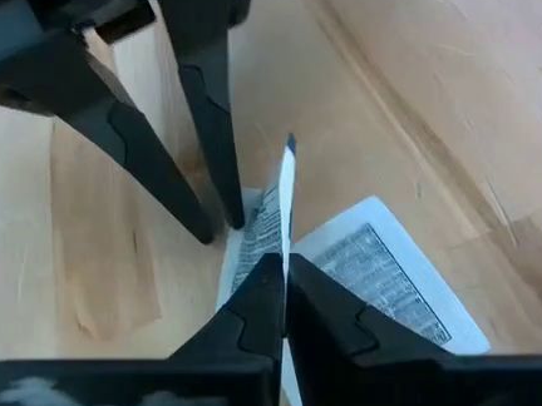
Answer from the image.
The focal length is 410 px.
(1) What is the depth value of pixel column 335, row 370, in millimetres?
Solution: Approximately 71 mm.
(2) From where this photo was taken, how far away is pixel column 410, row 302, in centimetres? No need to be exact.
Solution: Approximately 11 cm.
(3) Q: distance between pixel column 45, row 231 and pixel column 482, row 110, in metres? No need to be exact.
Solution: Approximately 0.17 m.
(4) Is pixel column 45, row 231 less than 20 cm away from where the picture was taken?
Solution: Yes.
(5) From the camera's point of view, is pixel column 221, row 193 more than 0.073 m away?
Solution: Yes.
